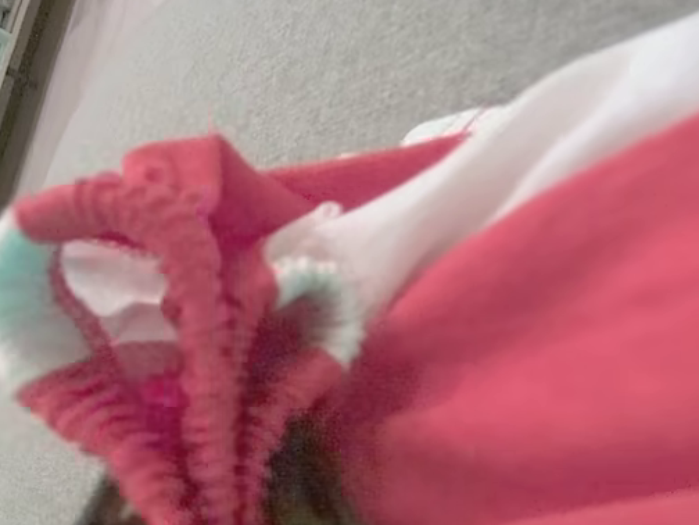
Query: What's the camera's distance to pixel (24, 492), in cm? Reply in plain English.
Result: The range from the camera to pixel (24, 492) is 27.7 centimetres.
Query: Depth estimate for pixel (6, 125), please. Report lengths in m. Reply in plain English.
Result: Relative to the camera, pixel (6, 125) sits at a depth of 2.370 metres.
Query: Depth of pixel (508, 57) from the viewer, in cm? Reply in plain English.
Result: From the viewpoint of this photo, pixel (508, 57) is 15.9 centimetres away.
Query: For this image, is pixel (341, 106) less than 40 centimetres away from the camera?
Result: yes
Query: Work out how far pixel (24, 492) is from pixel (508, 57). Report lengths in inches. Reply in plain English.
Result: Going straight from pixel (24, 492) to pixel (508, 57) covers 10.1 inches.
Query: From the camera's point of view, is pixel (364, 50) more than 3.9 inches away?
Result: yes
